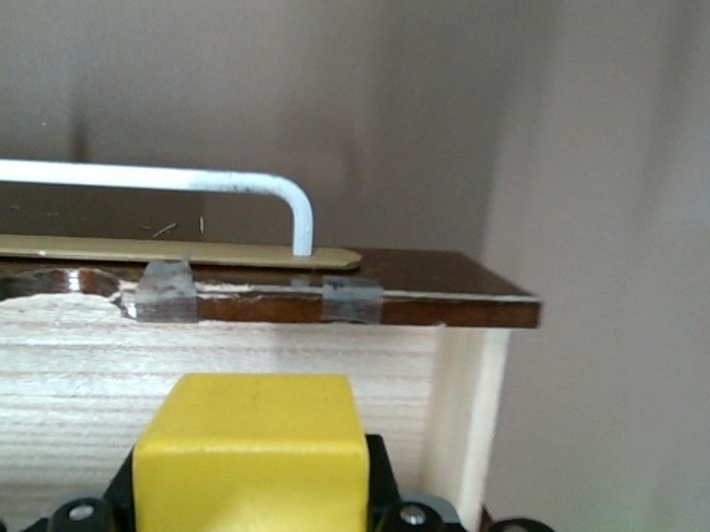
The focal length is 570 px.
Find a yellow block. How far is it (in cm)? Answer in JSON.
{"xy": [251, 462], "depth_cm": 12.8}
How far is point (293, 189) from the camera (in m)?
0.218
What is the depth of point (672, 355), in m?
0.430
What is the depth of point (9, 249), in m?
0.206
